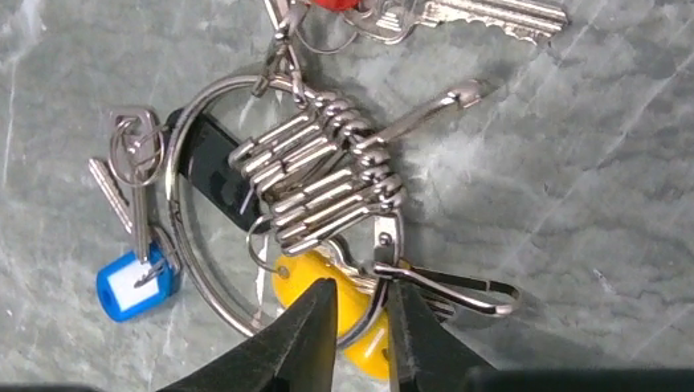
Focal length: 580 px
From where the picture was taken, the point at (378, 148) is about 142 mm away.
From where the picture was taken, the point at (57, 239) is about 242 mm away.
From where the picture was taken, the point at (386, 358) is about 90 mm away.
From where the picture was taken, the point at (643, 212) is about 115 mm away.
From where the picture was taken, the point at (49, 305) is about 260 mm away.
